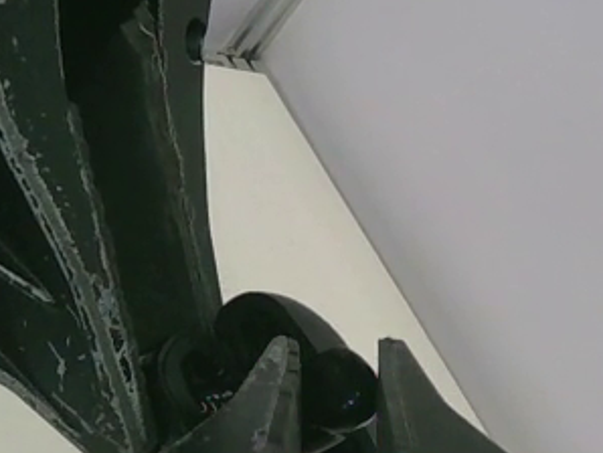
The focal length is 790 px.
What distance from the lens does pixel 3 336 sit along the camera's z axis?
156 mm

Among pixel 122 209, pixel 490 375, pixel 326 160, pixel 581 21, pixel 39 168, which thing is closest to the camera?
pixel 39 168

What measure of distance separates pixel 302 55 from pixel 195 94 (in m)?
0.77

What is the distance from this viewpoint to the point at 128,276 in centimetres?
16.8

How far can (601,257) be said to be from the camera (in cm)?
68.5

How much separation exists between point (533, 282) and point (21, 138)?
0.66 meters

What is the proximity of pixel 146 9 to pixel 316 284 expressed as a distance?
0.58m

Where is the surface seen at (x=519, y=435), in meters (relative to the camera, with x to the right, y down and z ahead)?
(0.210, 0.202, 0.741)

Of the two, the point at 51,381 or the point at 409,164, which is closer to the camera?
the point at 51,381

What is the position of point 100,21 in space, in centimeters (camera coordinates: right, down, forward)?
(-3.9, -4.0, 15.8)

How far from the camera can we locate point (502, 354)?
0.75 meters

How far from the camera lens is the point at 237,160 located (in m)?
0.78

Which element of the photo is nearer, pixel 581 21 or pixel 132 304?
pixel 132 304

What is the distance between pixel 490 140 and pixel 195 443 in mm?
700

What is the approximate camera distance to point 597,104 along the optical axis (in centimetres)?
68.5

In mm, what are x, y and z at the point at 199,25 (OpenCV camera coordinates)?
(-21, -42, 169)

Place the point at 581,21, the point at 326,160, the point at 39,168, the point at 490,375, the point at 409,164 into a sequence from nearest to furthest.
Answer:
the point at 39,168 → the point at 581,21 → the point at 490,375 → the point at 409,164 → the point at 326,160

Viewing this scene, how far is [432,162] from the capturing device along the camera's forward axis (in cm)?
80.2

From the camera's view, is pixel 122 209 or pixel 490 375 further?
pixel 490 375

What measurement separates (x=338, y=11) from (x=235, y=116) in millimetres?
173

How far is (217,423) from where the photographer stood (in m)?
0.10

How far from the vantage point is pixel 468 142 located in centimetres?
77.4

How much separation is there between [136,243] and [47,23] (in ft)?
0.16
